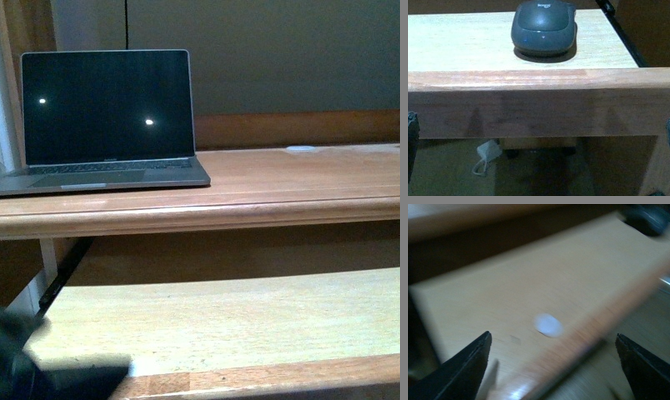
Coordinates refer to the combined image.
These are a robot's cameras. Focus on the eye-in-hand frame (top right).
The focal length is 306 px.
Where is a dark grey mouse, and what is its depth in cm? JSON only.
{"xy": [544, 27], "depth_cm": 25.3}
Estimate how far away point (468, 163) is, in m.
1.049
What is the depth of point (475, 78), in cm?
20.5
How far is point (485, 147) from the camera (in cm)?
109.5
